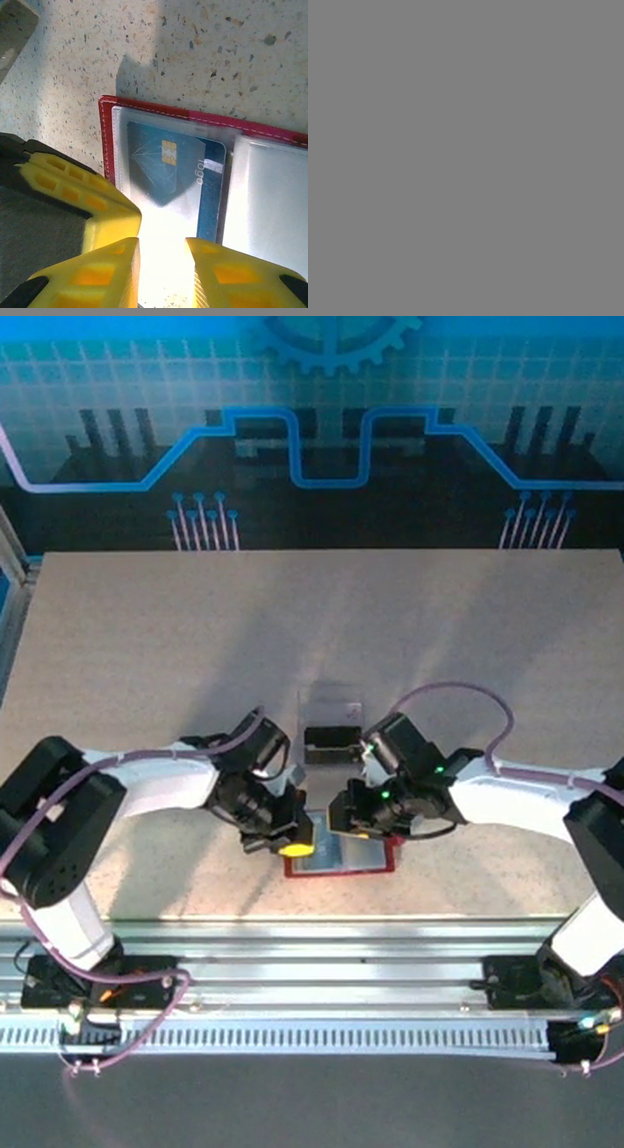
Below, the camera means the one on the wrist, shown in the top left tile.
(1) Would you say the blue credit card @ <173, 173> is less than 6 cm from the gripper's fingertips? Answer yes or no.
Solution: yes
